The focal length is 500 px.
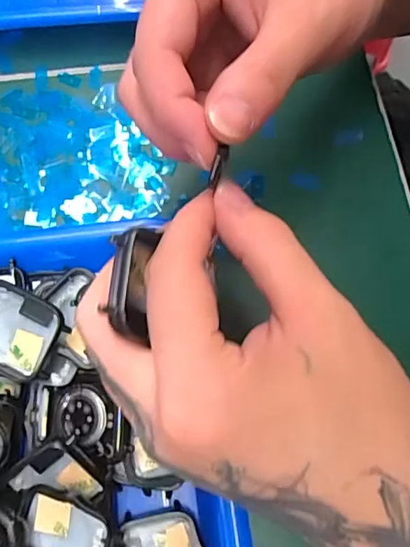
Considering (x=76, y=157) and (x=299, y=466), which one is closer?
(x=299, y=466)

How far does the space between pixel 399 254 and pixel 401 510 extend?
0.170 m

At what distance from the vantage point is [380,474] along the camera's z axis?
0.489ft

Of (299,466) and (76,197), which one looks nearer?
(299,466)

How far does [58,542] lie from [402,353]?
7.62 inches

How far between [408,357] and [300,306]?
15.2cm

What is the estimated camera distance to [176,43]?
16.5cm

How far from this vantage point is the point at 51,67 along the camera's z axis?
0.991ft

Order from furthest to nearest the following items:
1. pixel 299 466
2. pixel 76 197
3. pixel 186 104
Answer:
pixel 76 197
pixel 186 104
pixel 299 466

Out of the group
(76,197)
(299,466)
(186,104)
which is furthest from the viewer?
(76,197)

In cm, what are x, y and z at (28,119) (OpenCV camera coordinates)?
(-11.0, -9.6, 29.3)

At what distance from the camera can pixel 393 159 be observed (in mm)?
297

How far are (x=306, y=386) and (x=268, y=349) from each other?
0.047 ft

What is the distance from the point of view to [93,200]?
0.924 ft

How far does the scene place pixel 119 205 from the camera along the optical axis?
28.2cm

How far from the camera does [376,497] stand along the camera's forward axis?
15.0 centimetres

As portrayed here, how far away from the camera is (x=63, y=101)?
0.977 feet

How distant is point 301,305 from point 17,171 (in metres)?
0.200

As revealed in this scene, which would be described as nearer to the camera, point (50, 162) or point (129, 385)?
point (129, 385)

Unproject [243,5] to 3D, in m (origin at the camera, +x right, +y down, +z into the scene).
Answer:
(0.013, -0.096, 0.173)

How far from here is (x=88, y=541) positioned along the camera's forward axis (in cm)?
22.4

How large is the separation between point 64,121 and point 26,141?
2.6cm

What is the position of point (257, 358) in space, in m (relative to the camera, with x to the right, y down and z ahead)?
(0.014, 0.023, 0.147)
